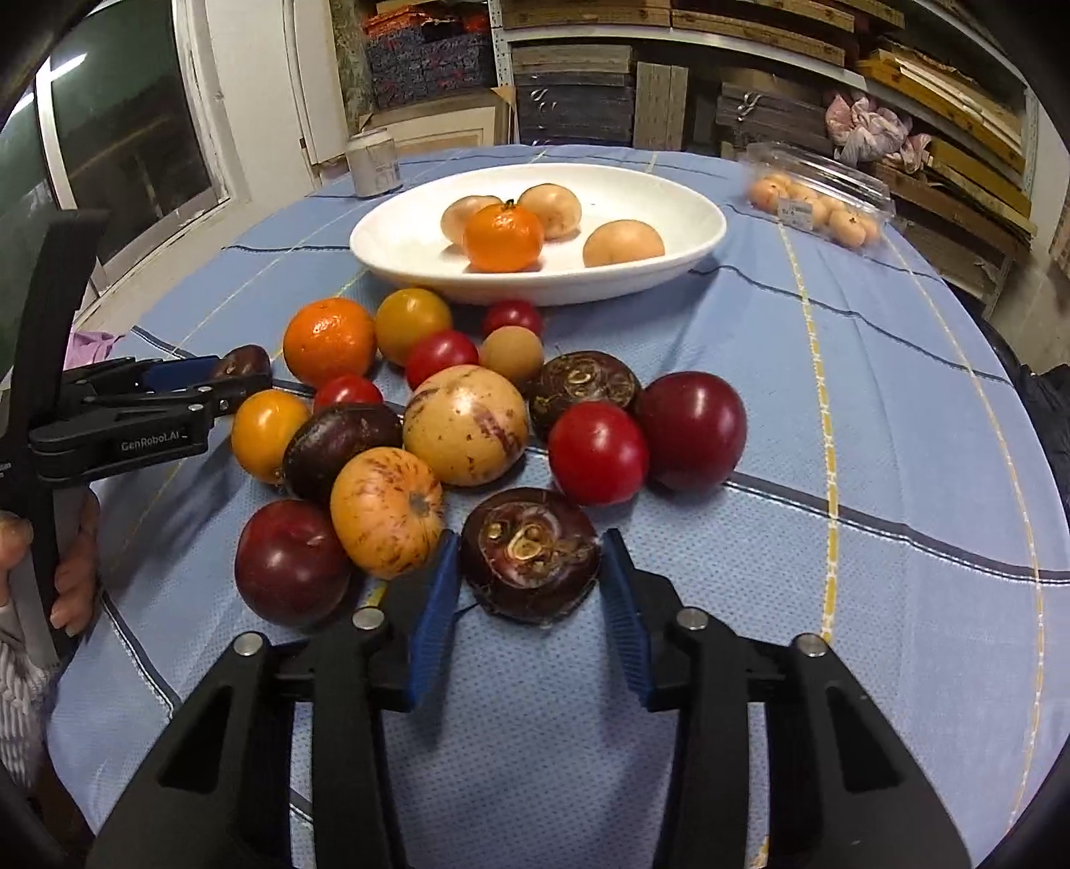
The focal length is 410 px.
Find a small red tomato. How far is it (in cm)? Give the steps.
Location: (600, 460)
Opposite edges: (595, 402), (601, 505)
Size in the image = √((601 − 595)² + (505 − 402)²) = 103 px
True size ≈ 3.0 cm
Depth = focal length × true size / size in the image = 410 × 3.0 / 103 = 11.9 cm
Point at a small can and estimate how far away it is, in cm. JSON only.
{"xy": [369, 152], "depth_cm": 38.7}
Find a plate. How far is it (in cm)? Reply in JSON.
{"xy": [399, 239], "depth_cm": 27.1}
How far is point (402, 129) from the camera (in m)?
1.136
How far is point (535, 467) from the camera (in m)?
0.153
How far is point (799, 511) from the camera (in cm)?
12.9
